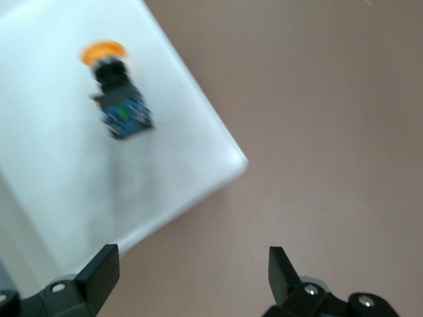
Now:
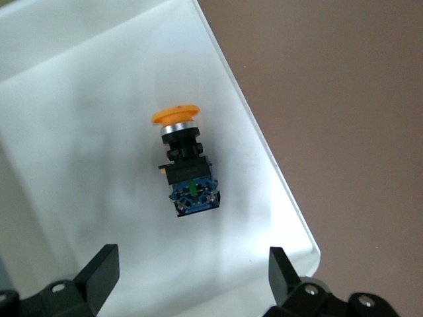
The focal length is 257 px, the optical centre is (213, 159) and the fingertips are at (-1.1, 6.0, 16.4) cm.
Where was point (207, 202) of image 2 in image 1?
[138, 123]
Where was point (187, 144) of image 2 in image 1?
[113, 75]
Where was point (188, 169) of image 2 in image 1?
[115, 95]
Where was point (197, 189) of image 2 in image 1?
[127, 113]
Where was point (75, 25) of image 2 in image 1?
out of view
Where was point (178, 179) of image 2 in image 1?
[108, 105]
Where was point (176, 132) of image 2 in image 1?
[104, 66]
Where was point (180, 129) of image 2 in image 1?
[107, 63]
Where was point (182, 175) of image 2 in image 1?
[111, 101]
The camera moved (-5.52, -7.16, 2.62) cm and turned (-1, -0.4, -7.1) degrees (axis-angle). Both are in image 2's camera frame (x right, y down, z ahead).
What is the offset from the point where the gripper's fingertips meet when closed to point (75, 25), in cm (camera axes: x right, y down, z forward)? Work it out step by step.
Same point in image 1: out of view, so can't triangulate
Estimated depth ≈ 22.2 cm
Right of the camera ≈ -12.1 cm
Down from the camera ≈ -11.8 cm
From the fingertips = (right, down, depth) − fingertips = (-12.1, -11.8, 22.2) − (-1.1, 6.0, 16.4) = (-11.0, -17.8, 5.8) cm
Would closing now pinch that exact spot? no
